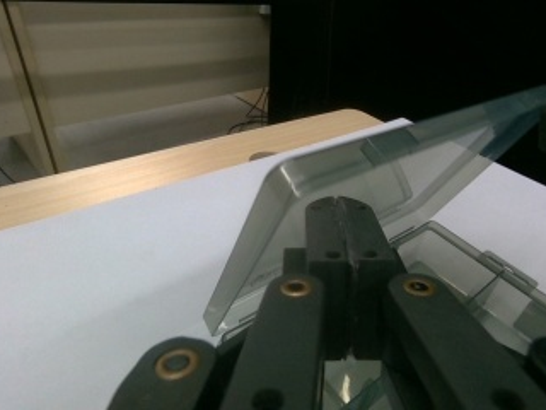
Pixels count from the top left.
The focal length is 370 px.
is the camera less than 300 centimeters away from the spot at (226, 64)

Yep.

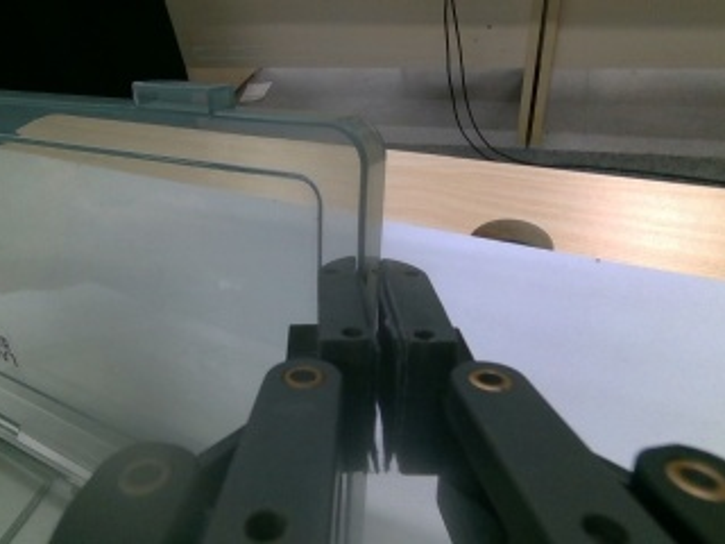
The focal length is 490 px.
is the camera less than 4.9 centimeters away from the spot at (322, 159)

Nope.

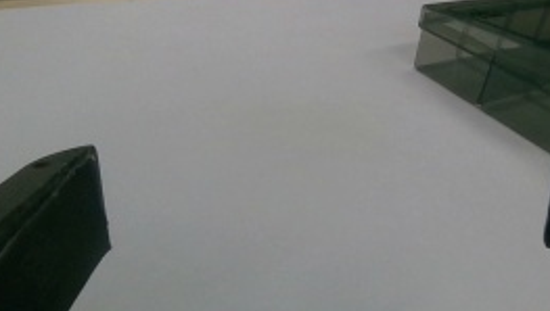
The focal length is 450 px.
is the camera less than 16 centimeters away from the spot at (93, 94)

Nope.

